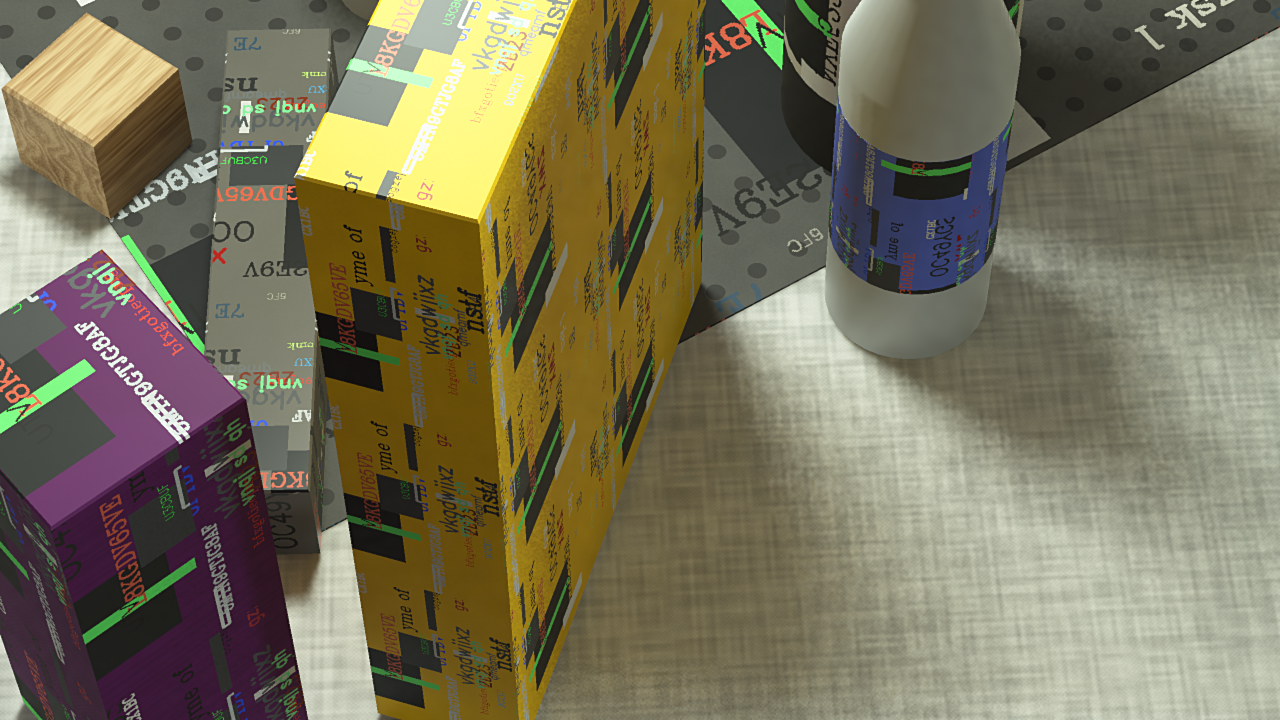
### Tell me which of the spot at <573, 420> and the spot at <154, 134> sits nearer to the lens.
spot at <573, 420>

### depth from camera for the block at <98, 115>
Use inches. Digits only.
45.7

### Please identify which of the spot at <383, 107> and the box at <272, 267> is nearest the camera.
spot at <383, 107>

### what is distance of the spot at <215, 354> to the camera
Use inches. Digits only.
43.5

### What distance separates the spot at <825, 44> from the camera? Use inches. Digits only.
45.2

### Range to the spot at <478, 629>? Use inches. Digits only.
39.3

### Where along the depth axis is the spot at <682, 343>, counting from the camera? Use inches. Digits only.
45.6

